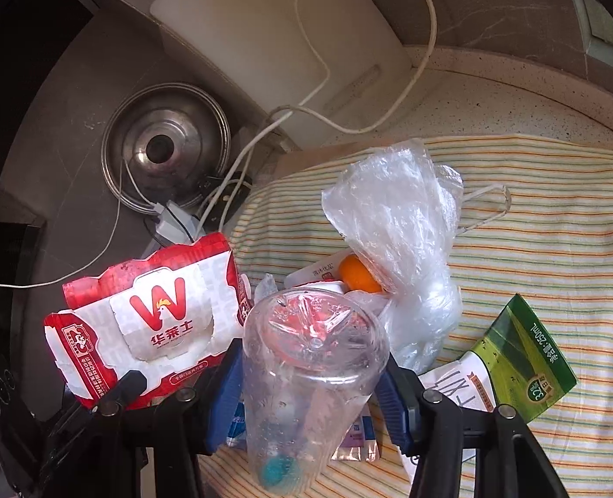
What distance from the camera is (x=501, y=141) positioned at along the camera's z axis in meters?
0.200

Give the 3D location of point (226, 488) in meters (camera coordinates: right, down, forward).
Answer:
(-0.086, 0.249, 0.188)

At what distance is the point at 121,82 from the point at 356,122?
0.511 m

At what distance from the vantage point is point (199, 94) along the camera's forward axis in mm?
490

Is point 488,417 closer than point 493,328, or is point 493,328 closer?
point 488,417

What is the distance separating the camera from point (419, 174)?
159mm

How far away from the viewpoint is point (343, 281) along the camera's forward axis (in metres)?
0.200

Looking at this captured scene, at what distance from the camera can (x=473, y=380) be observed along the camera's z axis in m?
0.111

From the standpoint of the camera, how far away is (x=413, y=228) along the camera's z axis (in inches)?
6.38

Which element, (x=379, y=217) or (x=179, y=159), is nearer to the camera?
(x=379, y=217)

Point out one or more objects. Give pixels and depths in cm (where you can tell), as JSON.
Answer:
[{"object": "clear plastic cup", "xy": [310, 371]}, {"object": "green drink carton", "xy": [525, 358], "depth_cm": 9.5}, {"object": "crumpled clear plastic bag", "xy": [399, 241]}]

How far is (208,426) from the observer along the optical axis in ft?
0.198

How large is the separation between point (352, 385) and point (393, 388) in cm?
1.4

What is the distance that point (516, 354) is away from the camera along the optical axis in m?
0.100

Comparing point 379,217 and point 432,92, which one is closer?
point 379,217

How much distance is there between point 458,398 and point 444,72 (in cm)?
45.9

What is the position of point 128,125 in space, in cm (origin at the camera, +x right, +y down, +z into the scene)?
(-38.3, -28.0, 44.4)

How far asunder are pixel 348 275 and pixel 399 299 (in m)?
0.045
